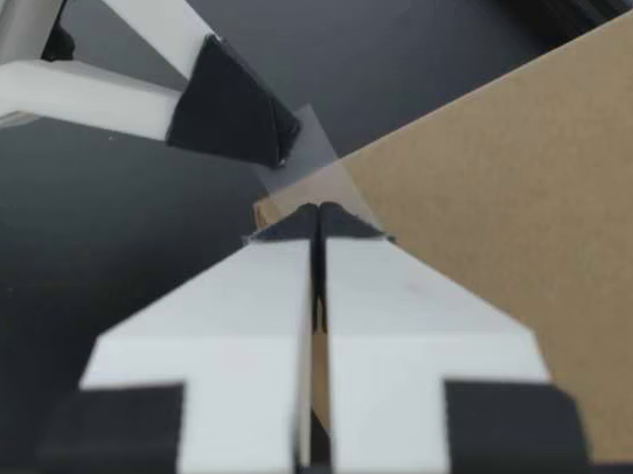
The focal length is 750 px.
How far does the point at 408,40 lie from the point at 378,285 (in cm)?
29.3

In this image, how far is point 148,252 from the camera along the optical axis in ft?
0.99

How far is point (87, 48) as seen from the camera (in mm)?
348

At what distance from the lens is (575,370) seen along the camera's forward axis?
0.17 metres

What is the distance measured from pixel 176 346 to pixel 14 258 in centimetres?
25.6

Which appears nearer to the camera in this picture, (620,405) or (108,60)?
(620,405)

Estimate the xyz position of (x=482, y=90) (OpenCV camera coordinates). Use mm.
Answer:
(44, -39, 198)

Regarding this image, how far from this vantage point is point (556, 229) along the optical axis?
0.592ft

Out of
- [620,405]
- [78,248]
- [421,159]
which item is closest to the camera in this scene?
[620,405]

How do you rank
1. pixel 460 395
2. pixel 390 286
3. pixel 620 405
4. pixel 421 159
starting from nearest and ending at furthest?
1. pixel 460 395
2. pixel 390 286
3. pixel 620 405
4. pixel 421 159

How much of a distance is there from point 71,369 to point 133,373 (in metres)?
0.23

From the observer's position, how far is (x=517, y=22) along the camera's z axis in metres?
0.36

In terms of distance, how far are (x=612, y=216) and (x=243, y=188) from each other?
0.559 ft

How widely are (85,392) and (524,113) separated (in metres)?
0.16

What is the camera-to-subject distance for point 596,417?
16.4 centimetres

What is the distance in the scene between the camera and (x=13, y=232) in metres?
0.30

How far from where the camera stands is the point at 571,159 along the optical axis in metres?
0.19

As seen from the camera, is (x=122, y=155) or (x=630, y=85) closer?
(x=630, y=85)

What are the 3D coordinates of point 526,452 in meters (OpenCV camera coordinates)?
(0.016, 0.016, 0.055)

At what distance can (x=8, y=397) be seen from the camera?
0.27 m

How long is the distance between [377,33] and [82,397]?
0.32 m

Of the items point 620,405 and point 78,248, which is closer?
point 620,405

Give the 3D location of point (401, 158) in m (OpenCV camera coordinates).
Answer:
(0.022, -0.020, 0.192)
